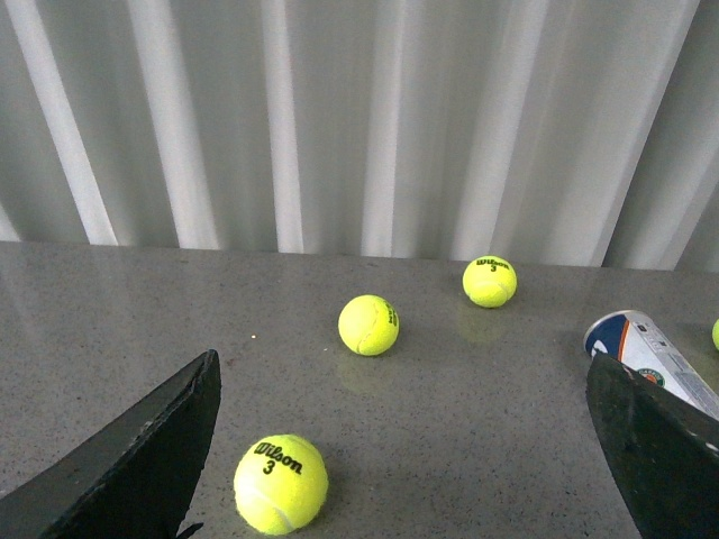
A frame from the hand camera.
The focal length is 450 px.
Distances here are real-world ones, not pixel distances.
What distance separates point x=403, y=42 from point x=147, y=499?
Answer:
22.3 in
What distance separates point x=265, y=43 from point x=174, y=382?
Answer:
21.7 in
What distance separates point x=449, y=408 from point x=138, y=33?
Answer:
22.0 in
Which is the closer of the two, point x=147, y=499 or point x=403, y=42?
Answer:
point x=147, y=499
Please tell me whether point x=174, y=382 or point x=265, y=43 is farther from the camera.
Answer:
point x=265, y=43
how far away is point x=449, y=408 from the camera in this shot
Answer:
17.5 in
Where along the depth axis is point x=138, y=33, counting from the camera?
Answer:
21.0 in
